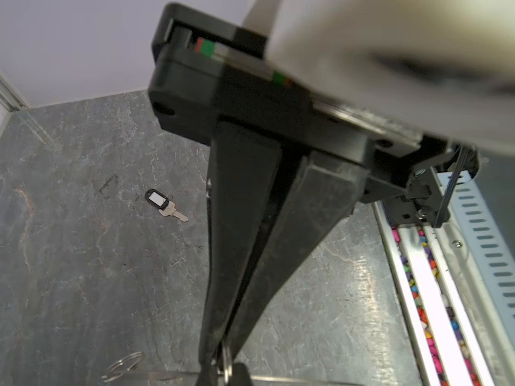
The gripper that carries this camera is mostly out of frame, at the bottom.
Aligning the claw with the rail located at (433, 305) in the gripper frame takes 25.0 centimeters to the right and 13.1 centimeters down.
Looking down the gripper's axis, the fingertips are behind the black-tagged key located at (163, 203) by 34.6 centimeters.
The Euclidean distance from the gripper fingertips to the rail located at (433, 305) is 33.5 centimeters.
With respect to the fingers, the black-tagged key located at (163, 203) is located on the left.
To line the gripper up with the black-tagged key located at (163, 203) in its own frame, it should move 8.8 centimeters to the left and 8.0 centimeters down.
